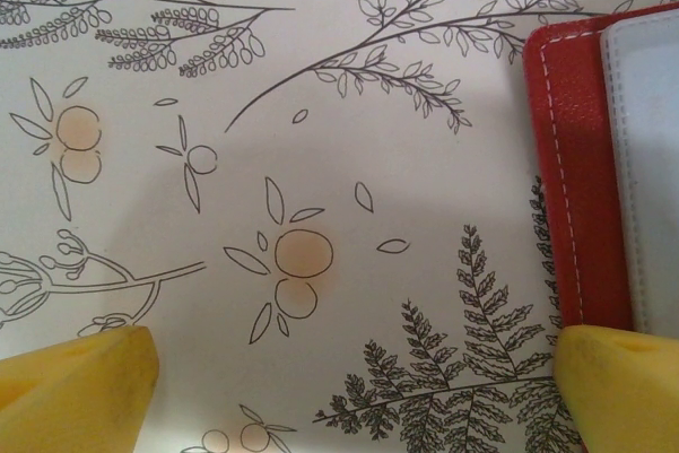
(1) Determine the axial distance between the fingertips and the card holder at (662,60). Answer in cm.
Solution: 1.7
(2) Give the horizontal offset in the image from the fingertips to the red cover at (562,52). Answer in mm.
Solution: 38 to the right
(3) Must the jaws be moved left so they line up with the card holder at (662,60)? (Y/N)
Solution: N
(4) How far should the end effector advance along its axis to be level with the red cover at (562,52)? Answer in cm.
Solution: 2.1
